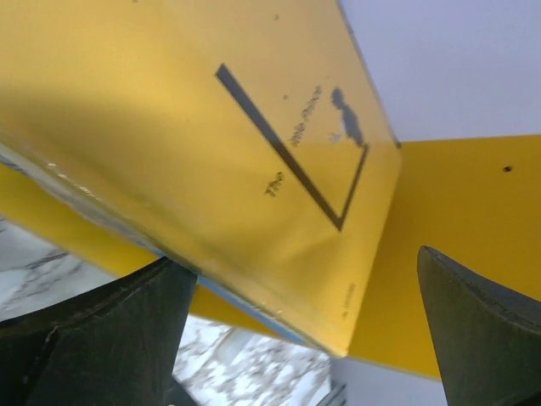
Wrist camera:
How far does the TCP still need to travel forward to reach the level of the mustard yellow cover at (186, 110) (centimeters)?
1.4 cm
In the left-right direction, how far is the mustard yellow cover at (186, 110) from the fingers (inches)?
Left by 1.4 in
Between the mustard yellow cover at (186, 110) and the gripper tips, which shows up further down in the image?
The gripper tips
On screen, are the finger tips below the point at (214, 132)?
Yes
